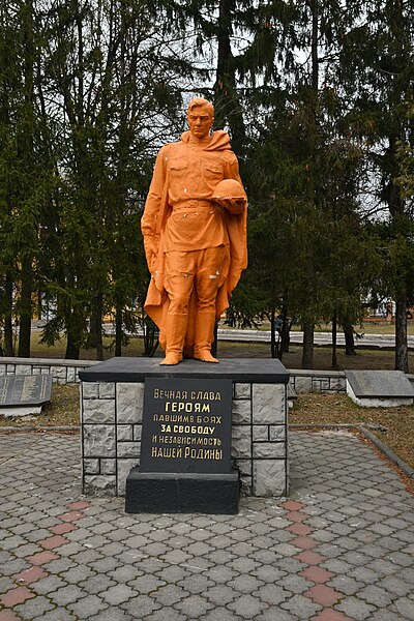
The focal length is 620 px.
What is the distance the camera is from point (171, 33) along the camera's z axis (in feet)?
47.8

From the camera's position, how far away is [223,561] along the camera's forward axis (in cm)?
370

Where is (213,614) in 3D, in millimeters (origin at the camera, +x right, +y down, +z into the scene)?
(33, 1502, 3066)

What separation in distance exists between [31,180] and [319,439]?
28.3 ft

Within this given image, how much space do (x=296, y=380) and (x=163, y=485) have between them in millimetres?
6523

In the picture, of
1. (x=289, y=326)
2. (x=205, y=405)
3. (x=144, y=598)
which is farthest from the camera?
(x=289, y=326)

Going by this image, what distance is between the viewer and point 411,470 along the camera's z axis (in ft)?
18.6

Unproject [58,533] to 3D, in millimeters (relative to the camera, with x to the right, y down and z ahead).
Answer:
(-998, 1499, 4168)

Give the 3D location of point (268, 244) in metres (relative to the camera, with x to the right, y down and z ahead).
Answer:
(1.34, -1.43, 13.45)

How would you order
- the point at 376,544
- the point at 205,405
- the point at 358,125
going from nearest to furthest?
the point at 376,544 < the point at 205,405 < the point at 358,125

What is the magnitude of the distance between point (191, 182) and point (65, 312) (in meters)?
8.47

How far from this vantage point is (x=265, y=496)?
16.3 feet

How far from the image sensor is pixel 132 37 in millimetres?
14289

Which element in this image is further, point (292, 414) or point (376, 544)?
point (292, 414)

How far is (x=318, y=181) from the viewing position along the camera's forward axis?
1358 centimetres

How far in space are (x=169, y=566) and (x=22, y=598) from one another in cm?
84

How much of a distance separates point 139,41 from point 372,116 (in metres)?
5.59

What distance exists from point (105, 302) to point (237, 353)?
6835mm

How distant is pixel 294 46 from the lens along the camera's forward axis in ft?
45.2

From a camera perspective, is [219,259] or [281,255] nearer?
[219,259]

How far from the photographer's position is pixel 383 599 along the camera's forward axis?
3.24 meters

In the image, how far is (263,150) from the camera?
13.1 meters
